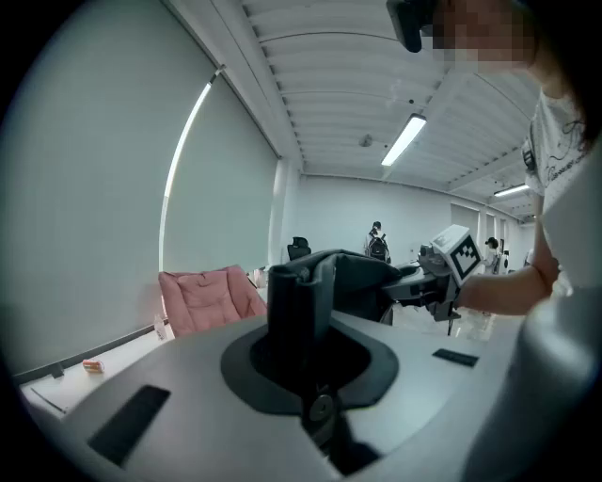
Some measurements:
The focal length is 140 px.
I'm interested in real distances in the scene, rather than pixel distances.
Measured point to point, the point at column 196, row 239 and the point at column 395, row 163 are 3.42 metres apart.
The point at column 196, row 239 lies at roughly 0.96 metres from the camera.
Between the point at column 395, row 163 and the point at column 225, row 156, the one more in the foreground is the point at column 225, row 156.
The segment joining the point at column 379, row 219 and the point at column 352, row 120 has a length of 2.25 metres.
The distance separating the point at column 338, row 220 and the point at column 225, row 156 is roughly 2.67 metres.
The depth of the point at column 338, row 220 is 3.25 metres.
